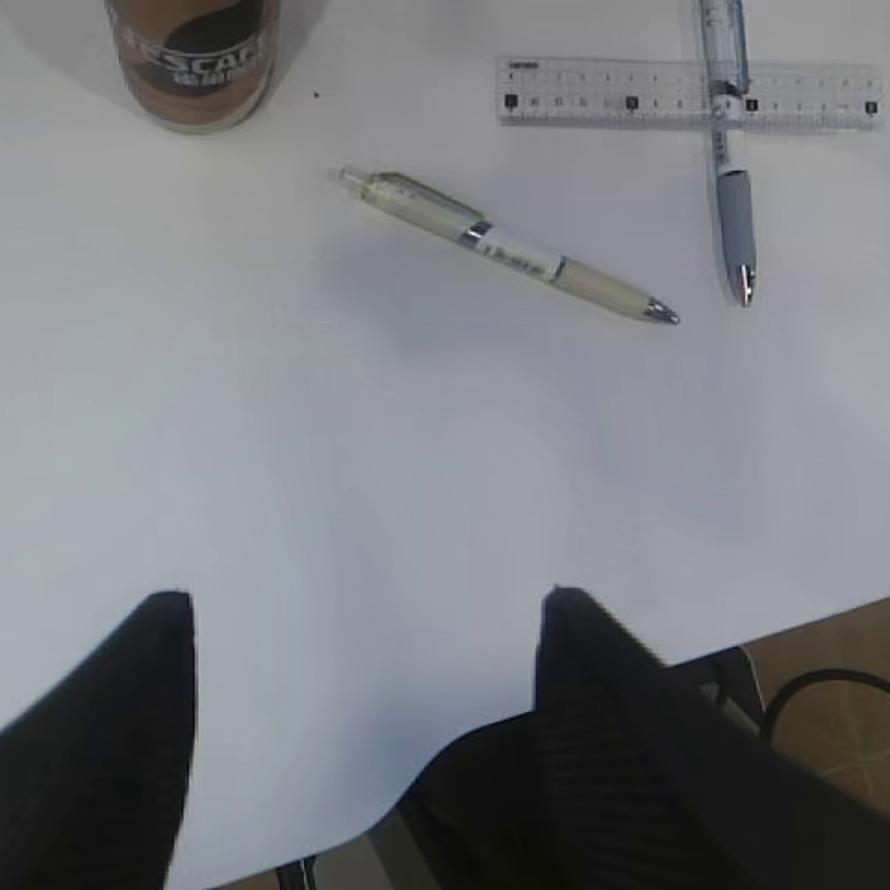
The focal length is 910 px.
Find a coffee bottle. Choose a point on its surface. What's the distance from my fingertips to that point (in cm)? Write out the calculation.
Where the fingertips would meet: at (369, 654), depth ≈ 12.0 cm
Coffee bottle: at (195, 56), depth ≈ 29.2 cm
Forward = object depth - fingertip depth = 29.2 - 12.0 = 17.2 cm
Right of the fingertips ≈ -5.2 cm
Down from the fingertips ≈ -14.6 cm
Straight-line distance = √(forward² + right² + down²) = √(17.2² + (-5.2)² + (-14.6)²) = 23.2 cm
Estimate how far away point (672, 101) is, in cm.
38.5
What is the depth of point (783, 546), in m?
0.373
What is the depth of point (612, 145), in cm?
38.1
